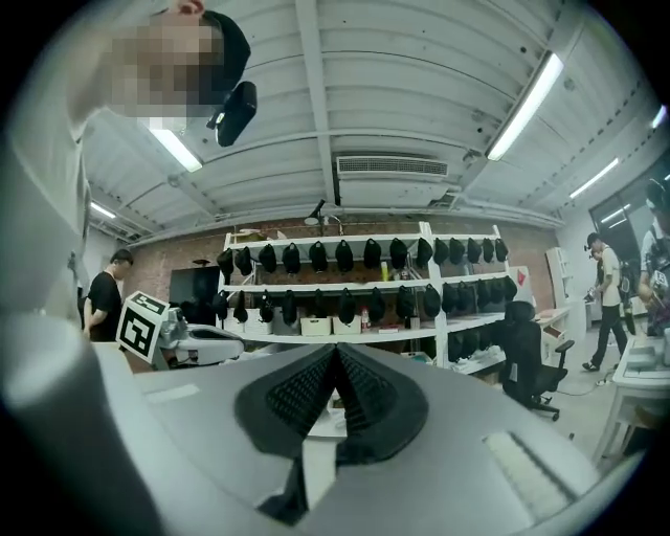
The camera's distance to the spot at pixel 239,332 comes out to 1.21 m.
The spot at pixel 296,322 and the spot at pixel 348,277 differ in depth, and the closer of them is the spot at pixel 296,322.
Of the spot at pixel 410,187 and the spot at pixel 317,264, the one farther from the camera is the spot at pixel 410,187.
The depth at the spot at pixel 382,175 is 1.58 m.
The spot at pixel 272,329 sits 1.23 m from the camera.
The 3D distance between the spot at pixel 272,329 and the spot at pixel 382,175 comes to 1.90 m.
